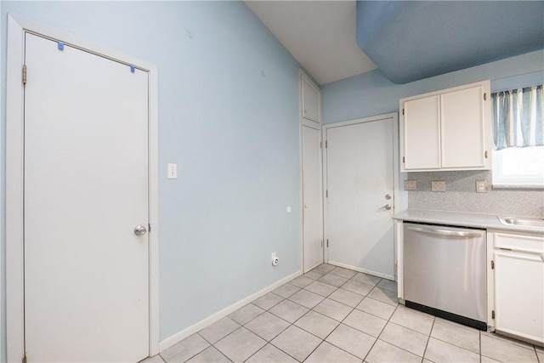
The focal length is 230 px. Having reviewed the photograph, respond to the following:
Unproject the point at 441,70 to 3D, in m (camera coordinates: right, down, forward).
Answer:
(1.82, -1.18, 2.51)

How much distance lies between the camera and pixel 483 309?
74.7 inches

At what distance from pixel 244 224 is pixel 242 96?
4.32 feet

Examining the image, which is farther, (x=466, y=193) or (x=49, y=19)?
(x=466, y=193)

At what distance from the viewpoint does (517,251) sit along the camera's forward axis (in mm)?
1769

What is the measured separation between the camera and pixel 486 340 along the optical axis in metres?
1.80

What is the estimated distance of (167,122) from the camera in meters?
1.80

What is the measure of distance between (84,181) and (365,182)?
9.72ft

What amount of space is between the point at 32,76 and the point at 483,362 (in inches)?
129

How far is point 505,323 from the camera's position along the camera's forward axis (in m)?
1.81

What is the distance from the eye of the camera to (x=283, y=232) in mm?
2912

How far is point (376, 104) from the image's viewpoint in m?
3.09

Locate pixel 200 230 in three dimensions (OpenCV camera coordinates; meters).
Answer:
(-0.62, 0.42, 2.02)

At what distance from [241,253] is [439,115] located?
2.40 metres

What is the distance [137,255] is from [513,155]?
3.43m

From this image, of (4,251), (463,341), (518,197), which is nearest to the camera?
(4,251)

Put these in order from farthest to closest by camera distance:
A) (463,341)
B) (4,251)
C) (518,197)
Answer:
(518,197) > (463,341) > (4,251)

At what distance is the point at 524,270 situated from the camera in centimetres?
174

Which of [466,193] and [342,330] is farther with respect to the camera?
[466,193]

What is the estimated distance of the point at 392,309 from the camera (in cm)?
227

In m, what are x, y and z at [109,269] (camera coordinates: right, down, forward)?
(-1.06, 0.57, 1.53)

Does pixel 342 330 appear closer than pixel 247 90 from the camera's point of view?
Yes

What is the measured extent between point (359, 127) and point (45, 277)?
3358mm
